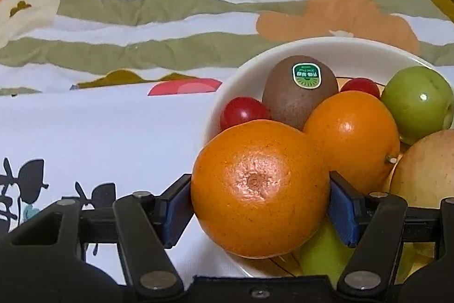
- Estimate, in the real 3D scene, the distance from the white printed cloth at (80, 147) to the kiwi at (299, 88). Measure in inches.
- Approx. 6.4 inches.
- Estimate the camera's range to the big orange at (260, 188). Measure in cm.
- Approx. 11.8 centimeters.
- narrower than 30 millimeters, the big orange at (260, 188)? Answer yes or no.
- No.
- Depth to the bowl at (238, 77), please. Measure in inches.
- Approx. 9.0 inches.
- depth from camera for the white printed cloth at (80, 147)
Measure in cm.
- Approx. 22.9 centimeters.
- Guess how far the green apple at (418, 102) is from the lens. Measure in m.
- Approx. 0.200 meters.
